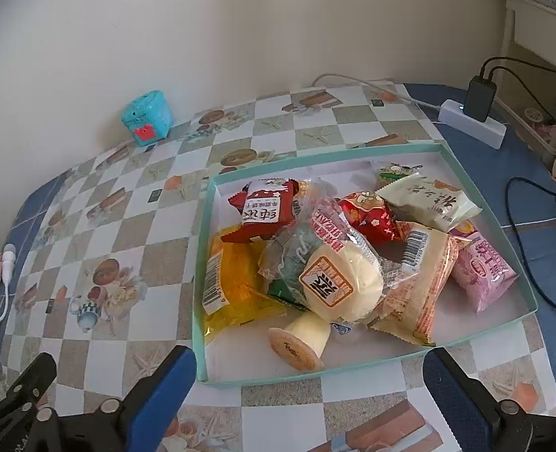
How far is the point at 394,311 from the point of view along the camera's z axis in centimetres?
17.3

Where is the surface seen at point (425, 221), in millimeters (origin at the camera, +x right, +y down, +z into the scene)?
(123, -7, 206)

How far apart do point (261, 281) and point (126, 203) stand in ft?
0.984

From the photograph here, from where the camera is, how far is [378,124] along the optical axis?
0.384 m

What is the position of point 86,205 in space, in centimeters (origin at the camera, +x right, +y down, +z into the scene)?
(-36.4, -5.4, 42.9)

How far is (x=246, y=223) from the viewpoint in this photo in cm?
21.4

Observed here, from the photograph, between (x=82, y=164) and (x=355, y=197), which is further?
(x=82, y=164)

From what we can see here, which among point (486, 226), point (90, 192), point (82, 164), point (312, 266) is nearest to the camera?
point (312, 266)

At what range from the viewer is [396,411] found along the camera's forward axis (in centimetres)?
15.5

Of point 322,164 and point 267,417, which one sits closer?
point 267,417

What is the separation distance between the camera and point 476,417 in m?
0.048

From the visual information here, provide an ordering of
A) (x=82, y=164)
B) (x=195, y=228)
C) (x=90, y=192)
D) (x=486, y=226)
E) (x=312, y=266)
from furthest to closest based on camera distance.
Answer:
(x=82, y=164) → (x=90, y=192) → (x=195, y=228) → (x=486, y=226) → (x=312, y=266)

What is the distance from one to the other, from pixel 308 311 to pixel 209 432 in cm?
13.3

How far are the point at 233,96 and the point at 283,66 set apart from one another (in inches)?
4.60

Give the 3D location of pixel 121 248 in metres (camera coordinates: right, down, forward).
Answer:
(-0.214, 0.022, 0.329)

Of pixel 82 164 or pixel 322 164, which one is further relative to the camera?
pixel 82 164

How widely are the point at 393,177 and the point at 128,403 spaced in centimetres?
29.2

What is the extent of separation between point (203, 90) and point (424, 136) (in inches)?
16.46

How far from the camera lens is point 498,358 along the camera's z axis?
0.513 feet

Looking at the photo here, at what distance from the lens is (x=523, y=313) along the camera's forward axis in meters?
0.163

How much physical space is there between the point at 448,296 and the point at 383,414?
0.387 feet

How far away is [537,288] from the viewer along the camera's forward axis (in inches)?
7.11

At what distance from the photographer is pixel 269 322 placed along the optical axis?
8.82 inches
